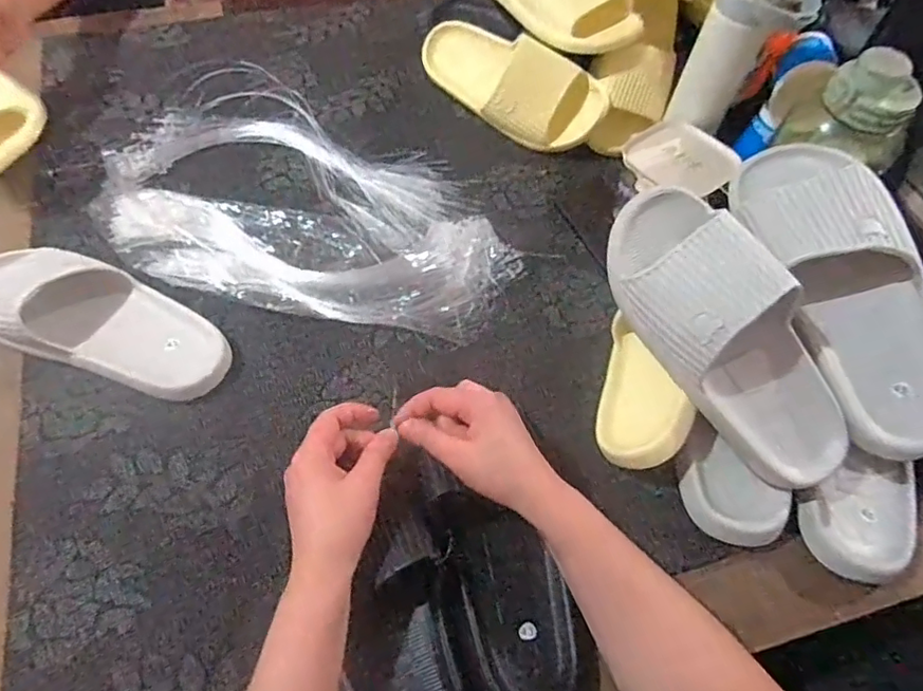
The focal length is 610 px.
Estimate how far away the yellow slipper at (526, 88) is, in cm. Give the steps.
Edges: (429, 31), (591, 133)
True size across the view ~ 23.6 cm
Size in the image = sqrt((591 - 429)**2 + (133 - 31)**2) = 191 px
Depth = focal length * true size / size in the image = 610 * 23.6 / 191 = 75.4 cm
